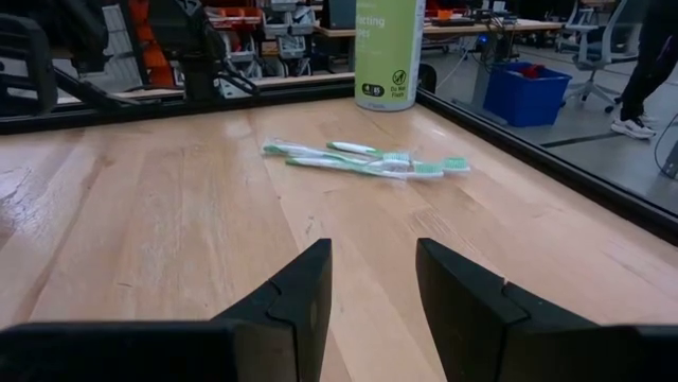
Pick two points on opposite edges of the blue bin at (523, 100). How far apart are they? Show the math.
Actual span ≈ 54.7 cm
Edge pixels: (489, 84), (559, 106)
Apparent span = √((559 - 489)² + (106 - 84)²) = 73 px
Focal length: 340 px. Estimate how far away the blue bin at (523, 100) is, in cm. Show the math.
Distance = focal length × actual span / apparent span = 340 × 54.7 / 73 = 254.8 cm
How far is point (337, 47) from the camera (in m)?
2.513
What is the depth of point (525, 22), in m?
2.642
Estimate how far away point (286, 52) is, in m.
1.964
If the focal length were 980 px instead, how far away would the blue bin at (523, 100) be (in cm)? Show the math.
Distance = focal length × actual span / apparent span = 980 × 54.7 / 73 = 734.3 cm
